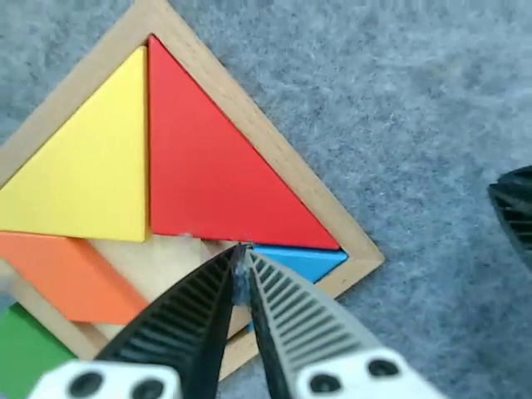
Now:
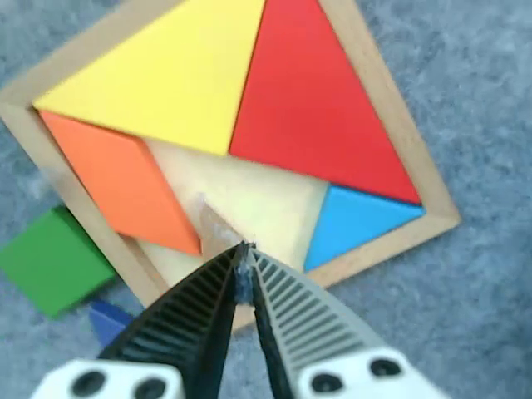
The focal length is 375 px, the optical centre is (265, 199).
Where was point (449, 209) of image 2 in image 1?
[369, 249]
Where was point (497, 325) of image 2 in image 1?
[455, 352]
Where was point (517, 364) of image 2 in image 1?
[487, 389]
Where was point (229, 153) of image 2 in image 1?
[149, 235]
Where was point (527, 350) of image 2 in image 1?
[492, 374]
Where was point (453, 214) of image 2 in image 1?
[374, 253]
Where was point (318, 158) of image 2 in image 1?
[232, 223]
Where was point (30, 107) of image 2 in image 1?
out of view
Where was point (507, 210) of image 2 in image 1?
[432, 239]
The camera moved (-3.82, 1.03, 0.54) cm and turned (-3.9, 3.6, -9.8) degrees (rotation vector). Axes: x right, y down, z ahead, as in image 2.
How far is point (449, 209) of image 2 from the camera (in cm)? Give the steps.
Match in image 1: (369, 249)
Lens distortion: small
Corrected for the turn = (369, 249) rotated by (3.9, -3.6, 9.8) degrees = (336, 237)
Parallax in x = 336 − 449 = -113 px
Pixels from centre = 336 − 265 = 71 px
Depth = (focal length × move right − pixels from centre × move ahead) ÷ parallax = (375 × (-3.82) − 71 × 0.54) ÷ (-113) = (-1432.5 − 38.34) ÷ (-113) = -1470.84 ÷ (-113) = 13.0 cm
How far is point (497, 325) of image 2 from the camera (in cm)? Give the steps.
Match in image 1: (455, 352)
Lens distortion: small
Corrected for the turn = (455, 352) rotated by (3.9, -3.6, 9.8) degrees = (397, 346)
Parallax in x = 397 − 497 = -100 px
Pixels from centre = 397 − 265 = 132 px
Depth = (focal length × move right − pixels from centre × move ahead) ÷ parallax = (375 × (-3.82) − 132 × 0.54) ÷ (-100) = (-1432.5 − 71.28) ÷ (-100) = -1503.78 ÷ (-100) = 15.0 cm
